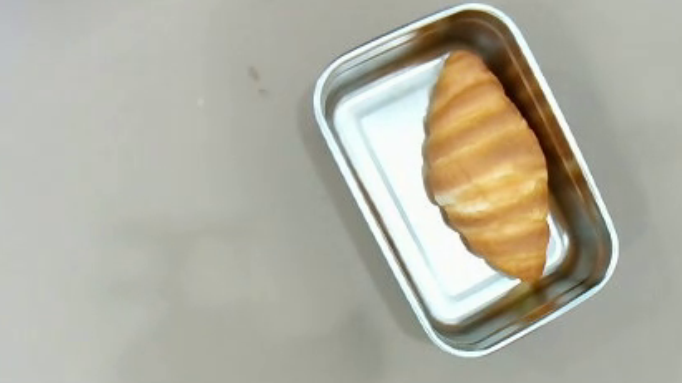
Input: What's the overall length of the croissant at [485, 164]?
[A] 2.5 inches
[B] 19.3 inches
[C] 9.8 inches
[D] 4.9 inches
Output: D
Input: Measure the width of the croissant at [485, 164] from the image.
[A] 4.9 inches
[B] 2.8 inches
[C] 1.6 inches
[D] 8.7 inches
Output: B
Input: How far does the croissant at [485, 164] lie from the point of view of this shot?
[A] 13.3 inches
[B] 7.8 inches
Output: A
